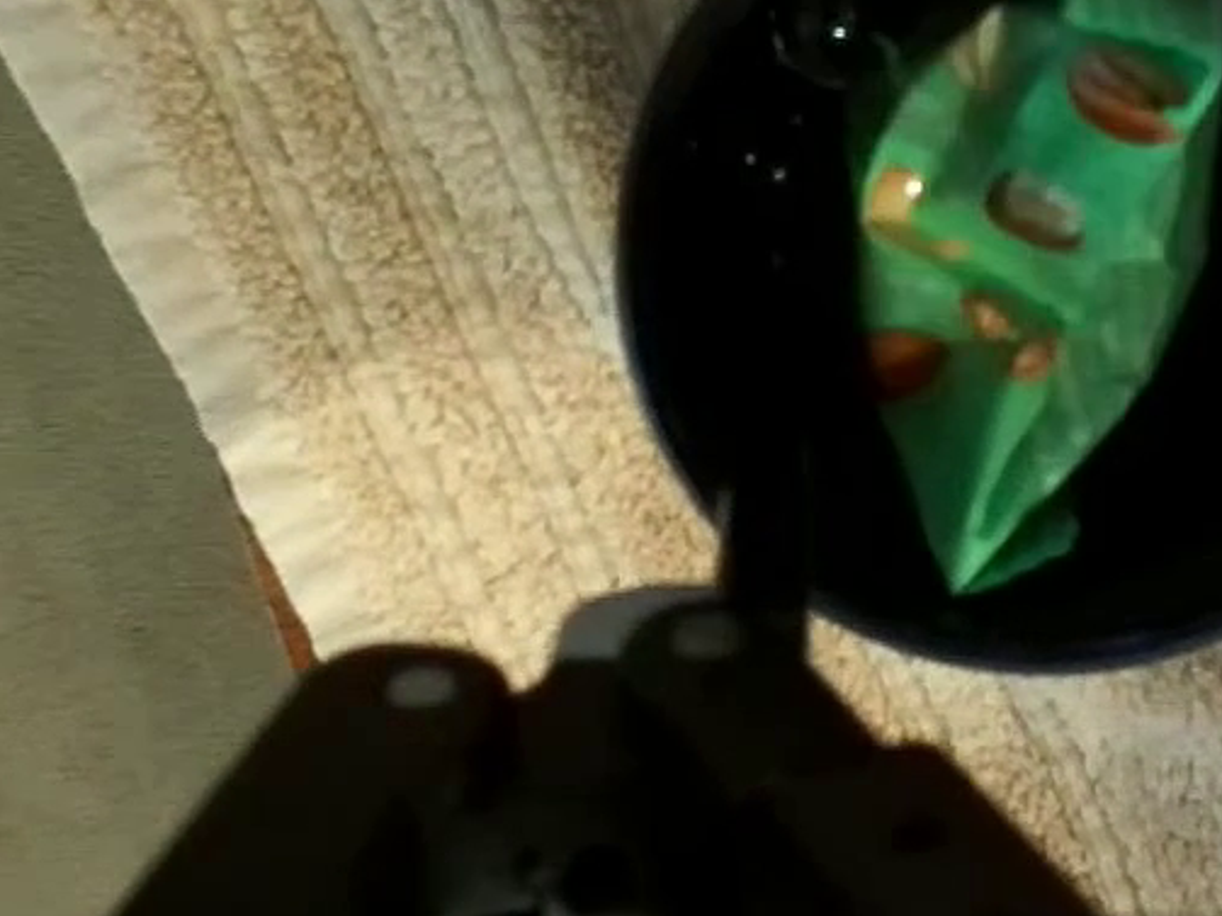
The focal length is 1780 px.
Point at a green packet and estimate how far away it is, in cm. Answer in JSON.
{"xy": [1038, 151], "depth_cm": 17.4}
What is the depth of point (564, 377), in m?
0.27
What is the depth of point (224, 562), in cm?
114.4
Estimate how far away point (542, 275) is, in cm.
26.8
